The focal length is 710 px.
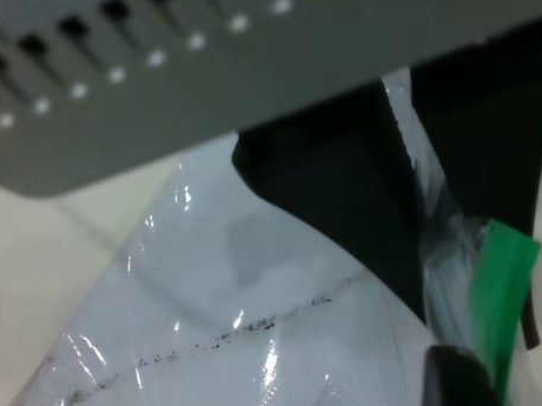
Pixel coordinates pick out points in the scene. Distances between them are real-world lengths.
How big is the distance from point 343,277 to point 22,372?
0.459 ft

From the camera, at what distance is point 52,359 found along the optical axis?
30.0 centimetres

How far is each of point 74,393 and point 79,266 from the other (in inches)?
2.09

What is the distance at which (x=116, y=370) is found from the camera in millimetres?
292

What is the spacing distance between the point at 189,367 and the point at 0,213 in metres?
0.117

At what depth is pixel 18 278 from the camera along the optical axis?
0.316 m

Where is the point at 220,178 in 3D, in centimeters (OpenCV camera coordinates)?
(-2.2, -1.1, 30.8)

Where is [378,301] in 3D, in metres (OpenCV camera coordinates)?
(0.042, 0.038, 0.277)

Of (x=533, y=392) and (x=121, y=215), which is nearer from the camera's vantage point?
(x=533, y=392)

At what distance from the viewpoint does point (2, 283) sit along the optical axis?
0.317 metres

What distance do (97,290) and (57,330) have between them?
0.023 m

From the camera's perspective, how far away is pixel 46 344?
30.3cm

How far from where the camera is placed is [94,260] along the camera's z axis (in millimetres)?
310

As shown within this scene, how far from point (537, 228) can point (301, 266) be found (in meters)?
0.092

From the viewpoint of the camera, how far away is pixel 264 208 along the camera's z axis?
29.9cm

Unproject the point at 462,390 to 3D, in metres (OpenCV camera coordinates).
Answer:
(0.027, 0.027, 0.103)

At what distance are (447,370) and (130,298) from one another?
0.685 ft

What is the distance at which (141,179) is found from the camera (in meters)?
0.317

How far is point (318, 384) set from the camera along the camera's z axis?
0.896 ft

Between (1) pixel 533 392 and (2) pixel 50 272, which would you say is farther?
(2) pixel 50 272

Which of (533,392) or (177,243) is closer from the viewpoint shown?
(533,392)
